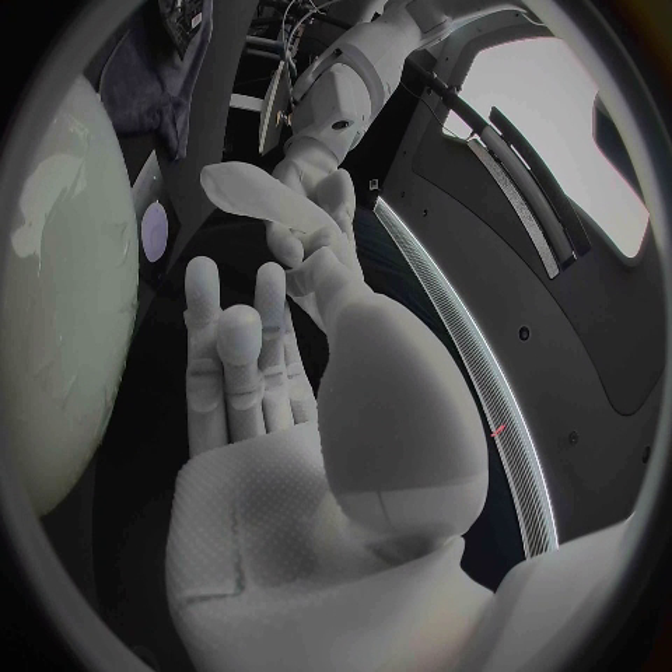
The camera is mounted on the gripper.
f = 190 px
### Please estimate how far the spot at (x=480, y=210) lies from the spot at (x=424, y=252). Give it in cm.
60.3 cm.

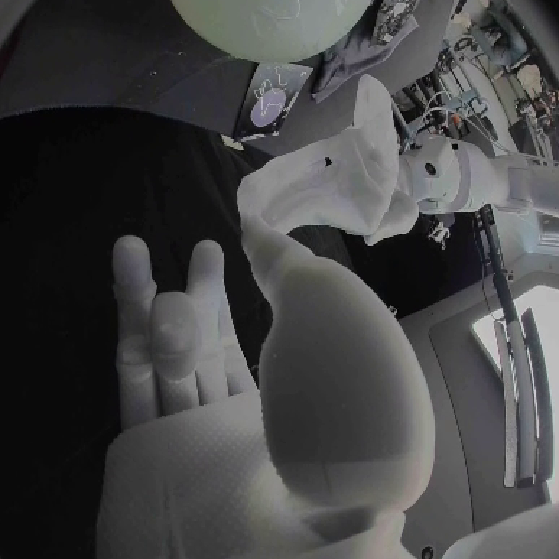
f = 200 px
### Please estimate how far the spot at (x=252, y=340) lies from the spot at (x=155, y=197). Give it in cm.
49.0 cm.

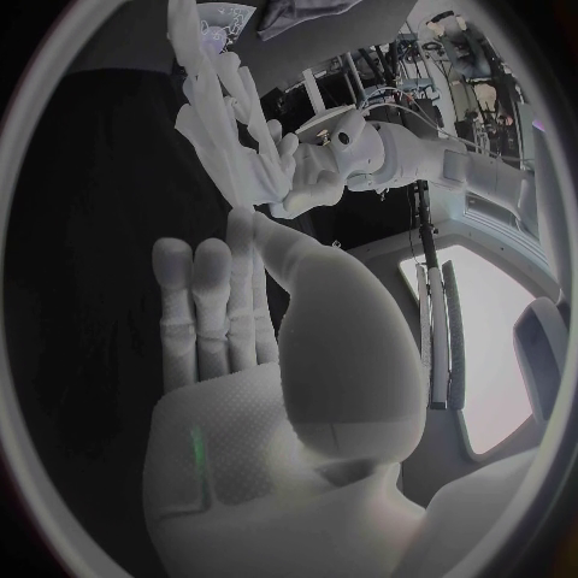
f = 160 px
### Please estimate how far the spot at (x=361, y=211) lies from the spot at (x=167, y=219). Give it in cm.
258.5 cm.

